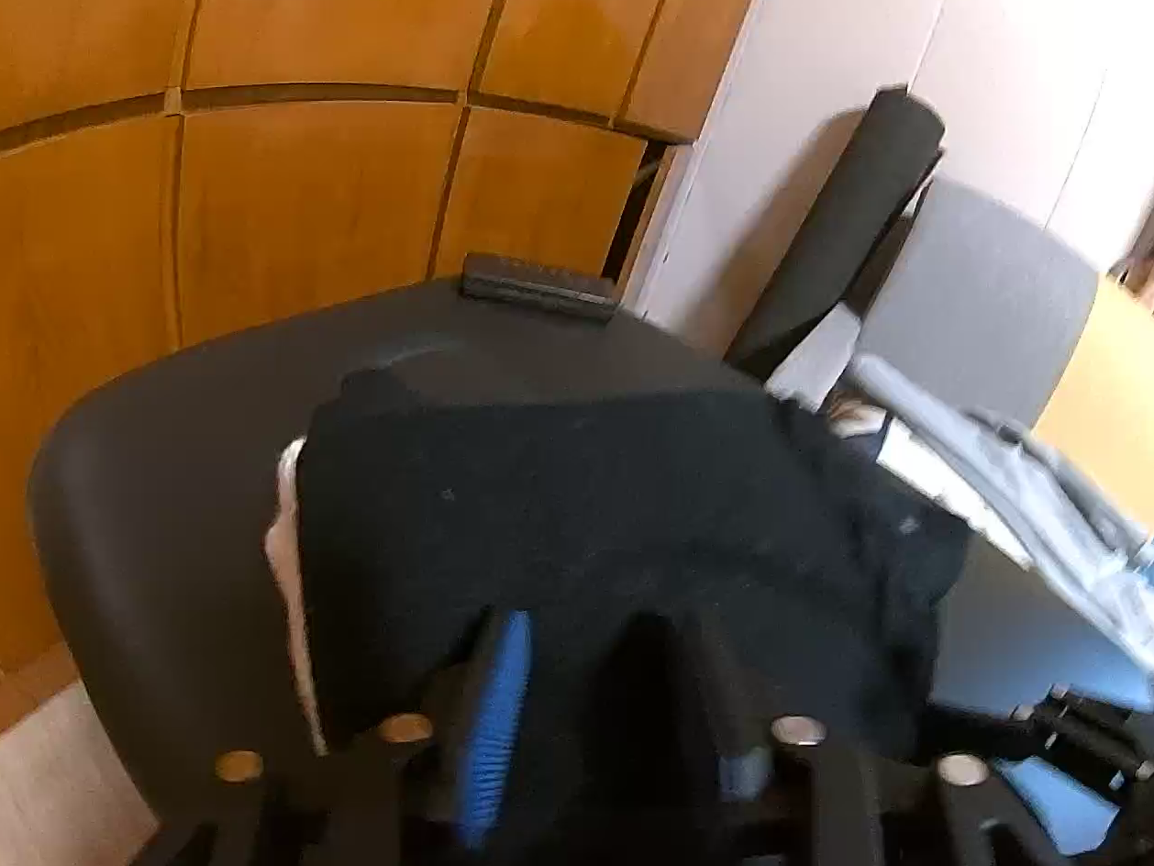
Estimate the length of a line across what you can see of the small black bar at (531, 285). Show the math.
True size: about 15.4 cm
Edges: (461, 272), (619, 302)
Size in pixels = sqrt((619 - 461)^2 + (302 - 272)^2) = 161 px
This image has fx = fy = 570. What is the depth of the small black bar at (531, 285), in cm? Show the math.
Distance = focal length * true size / size in pixels = 570 * 15.4 / 161 = 54.5 cm
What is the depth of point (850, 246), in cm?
91.9
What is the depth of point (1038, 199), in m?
0.796
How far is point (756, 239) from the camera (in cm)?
117.5
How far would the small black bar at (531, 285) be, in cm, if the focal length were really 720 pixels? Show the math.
Distance = focal length * true size / size in pixels = 720 * 15.4 / 161 = 68.9 cm
